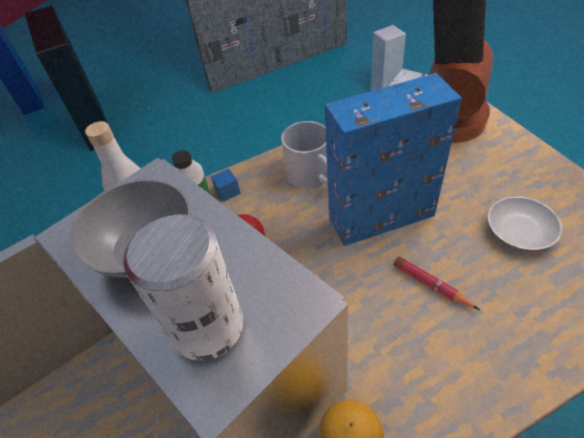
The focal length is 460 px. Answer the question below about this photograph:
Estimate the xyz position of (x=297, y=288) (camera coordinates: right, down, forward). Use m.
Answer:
(0.006, 0.066, 0.434)

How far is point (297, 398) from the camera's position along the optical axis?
1.481ft

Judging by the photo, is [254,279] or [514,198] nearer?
[254,279]

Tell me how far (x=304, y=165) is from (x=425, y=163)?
0.211 meters

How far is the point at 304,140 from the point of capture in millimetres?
835

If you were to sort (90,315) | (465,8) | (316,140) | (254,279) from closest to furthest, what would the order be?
1. (254,279)
2. (90,315)
3. (465,8)
4. (316,140)

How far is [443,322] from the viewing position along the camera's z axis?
0.633m

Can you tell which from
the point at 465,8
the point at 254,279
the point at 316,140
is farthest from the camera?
the point at 316,140

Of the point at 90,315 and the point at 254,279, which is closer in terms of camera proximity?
the point at 254,279

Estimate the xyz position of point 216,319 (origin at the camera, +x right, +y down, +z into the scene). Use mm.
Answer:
(-58, 78, 355)

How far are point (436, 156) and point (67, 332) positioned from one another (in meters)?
0.553

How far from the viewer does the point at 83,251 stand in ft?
1.468

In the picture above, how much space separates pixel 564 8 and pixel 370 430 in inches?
105.10

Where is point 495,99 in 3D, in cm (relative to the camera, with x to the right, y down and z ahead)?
(86.5, -50.8, 196.9)

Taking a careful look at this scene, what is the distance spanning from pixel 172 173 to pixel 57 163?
1.644m

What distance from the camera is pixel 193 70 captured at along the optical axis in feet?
7.628

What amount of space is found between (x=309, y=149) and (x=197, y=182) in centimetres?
22.4

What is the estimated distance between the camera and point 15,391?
2.004 feet

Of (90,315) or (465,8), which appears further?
(465,8)

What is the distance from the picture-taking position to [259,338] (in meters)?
0.405

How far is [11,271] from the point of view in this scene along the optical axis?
0.502m

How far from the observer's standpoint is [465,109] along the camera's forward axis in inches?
31.73

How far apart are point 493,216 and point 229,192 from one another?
0.436 metres
